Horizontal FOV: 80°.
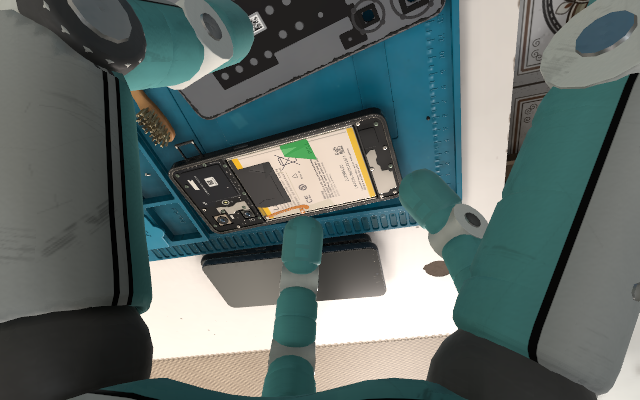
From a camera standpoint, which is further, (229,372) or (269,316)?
(229,372)

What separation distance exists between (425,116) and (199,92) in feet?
0.473

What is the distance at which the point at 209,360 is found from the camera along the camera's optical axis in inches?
20.60

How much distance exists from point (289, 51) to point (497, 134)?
14.6cm

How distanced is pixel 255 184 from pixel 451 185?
14.6 centimetres

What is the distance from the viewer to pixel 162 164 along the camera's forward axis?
0.281 metres

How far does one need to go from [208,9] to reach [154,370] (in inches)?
23.42

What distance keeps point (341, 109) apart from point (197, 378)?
0.504 meters

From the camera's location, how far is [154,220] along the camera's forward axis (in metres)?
0.316

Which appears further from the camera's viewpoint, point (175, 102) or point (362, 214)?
point (362, 214)

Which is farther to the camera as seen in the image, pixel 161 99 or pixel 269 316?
pixel 269 316

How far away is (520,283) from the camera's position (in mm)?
44

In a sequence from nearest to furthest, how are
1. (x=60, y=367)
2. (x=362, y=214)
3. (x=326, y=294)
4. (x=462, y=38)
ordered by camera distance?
(x=60, y=367)
(x=462, y=38)
(x=362, y=214)
(x=326, y=294)

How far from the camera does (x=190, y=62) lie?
81mm

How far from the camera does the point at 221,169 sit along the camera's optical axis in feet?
0.897

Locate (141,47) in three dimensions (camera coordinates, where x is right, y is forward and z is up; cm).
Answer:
(-3.0, 6.3, 2.5)

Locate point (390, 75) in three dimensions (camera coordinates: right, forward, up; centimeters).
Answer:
(4.2, 22.5, 7.4)

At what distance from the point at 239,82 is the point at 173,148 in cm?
7.7

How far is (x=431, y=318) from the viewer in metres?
0.419

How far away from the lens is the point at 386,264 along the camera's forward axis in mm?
356

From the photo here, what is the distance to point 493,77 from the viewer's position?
0.225 m

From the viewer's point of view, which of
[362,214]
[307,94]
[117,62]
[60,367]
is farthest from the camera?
[362,214]

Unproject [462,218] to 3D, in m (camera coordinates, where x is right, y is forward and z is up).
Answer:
(0.051, 0.136, -0.007)
